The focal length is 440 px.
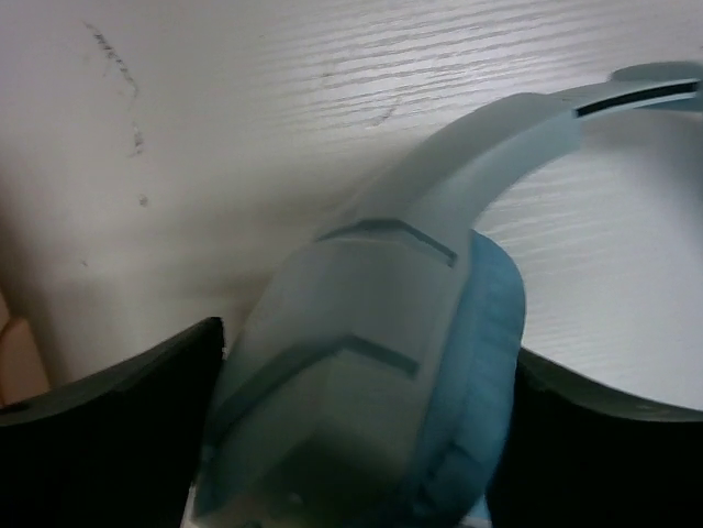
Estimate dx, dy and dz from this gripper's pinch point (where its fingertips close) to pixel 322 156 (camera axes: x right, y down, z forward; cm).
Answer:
(-0.6, -5.9, 0.6)

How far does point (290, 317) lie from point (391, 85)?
0.311 feet

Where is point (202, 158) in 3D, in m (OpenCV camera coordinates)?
(-0.055, -0.040, 0.158)

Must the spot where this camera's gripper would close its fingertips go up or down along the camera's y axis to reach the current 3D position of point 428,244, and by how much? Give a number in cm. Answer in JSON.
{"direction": "up", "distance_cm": 2.4}

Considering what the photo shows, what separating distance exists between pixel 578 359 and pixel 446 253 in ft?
0.373

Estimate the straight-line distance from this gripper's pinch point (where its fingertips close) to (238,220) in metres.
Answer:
0.055

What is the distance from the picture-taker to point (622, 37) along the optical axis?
0.455 ft

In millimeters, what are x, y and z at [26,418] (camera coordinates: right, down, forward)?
(-50, 23, 66)

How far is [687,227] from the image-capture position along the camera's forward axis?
154mm

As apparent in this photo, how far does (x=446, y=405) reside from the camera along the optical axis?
80 mm

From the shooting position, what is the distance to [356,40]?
0.472 feet

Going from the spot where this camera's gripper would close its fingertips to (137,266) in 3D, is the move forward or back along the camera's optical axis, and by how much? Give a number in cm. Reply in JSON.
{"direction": "forward", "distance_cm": 2.3}

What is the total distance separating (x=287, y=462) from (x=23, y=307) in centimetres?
16.4

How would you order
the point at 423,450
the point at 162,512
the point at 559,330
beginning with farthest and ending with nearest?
the point at 559,330, the point at 162,512, the point at 423,450

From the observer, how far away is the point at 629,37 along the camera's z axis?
0.454 feet

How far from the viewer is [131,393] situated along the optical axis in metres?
0.087

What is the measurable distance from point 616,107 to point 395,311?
0.221ft

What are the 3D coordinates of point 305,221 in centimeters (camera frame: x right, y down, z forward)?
(-1.8, -1.7, 16.2)

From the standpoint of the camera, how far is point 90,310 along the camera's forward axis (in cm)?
17.9

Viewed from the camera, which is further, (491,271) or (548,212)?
(548,212)

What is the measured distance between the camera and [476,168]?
91mm

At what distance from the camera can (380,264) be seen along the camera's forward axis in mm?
87

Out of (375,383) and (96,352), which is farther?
(96,352)

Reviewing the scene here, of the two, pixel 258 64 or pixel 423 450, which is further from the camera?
pixel 258 64

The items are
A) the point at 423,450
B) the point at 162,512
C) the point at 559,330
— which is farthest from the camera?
the point at 559,330

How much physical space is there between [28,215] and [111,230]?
0.112 feet

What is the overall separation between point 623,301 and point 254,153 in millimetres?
148
